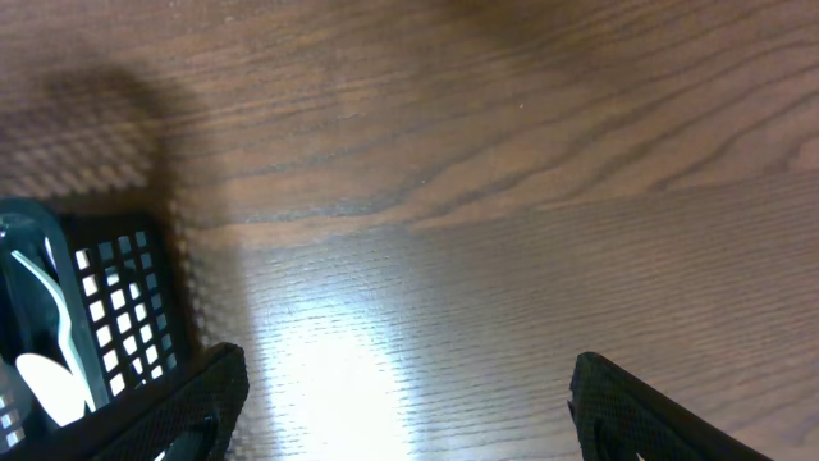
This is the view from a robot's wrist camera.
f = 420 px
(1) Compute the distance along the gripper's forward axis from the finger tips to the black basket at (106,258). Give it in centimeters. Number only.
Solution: 10.0
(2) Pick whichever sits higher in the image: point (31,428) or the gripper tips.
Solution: the gripper tips
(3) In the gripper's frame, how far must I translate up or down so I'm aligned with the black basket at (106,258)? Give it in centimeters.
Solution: down by 2.3
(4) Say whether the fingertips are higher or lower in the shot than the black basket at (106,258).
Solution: lower
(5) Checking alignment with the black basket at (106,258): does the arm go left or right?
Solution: left
